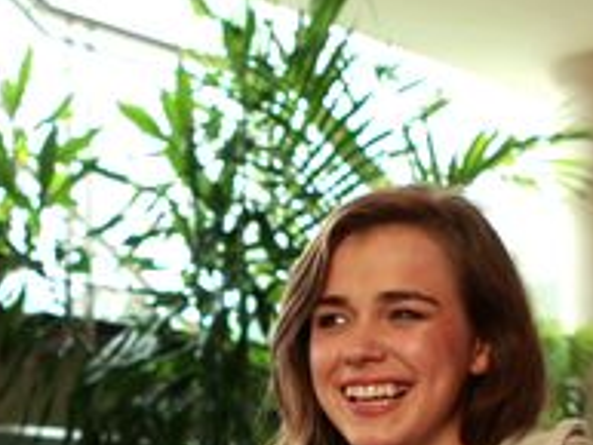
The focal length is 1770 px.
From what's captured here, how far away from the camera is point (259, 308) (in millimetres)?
4815

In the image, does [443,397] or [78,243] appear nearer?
[443,397]

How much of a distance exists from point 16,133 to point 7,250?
334 mm

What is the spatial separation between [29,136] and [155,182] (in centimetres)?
38

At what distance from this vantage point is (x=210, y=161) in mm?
4947

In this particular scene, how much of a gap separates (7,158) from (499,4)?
10.8ft

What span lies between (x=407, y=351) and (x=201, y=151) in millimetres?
3046

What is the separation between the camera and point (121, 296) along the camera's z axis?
5.43 m

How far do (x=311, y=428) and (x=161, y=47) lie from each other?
5808 mm

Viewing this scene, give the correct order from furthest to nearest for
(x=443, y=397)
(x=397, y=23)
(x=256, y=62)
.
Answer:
(x=397, y=23) > (x=256, y=62) > (x=443, y=397)

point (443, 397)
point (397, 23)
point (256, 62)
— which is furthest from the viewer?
point (397, 23)

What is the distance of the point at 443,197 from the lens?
2072 mm

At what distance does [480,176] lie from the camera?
16.7 ft

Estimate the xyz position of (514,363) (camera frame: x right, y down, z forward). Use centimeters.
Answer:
(24, 16, 202)

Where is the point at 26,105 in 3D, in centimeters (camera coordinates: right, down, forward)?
(-77, -34, 504)

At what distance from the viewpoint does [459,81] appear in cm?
897

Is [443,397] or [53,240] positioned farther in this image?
[53,240]

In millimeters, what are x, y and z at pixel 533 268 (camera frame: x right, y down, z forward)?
(1488, 297, 11372)

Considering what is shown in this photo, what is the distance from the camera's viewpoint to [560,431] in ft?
6.39

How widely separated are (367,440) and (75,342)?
3.40 metres

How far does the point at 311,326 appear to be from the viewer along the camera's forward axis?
2.02 meters

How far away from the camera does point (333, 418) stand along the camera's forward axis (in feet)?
6.39
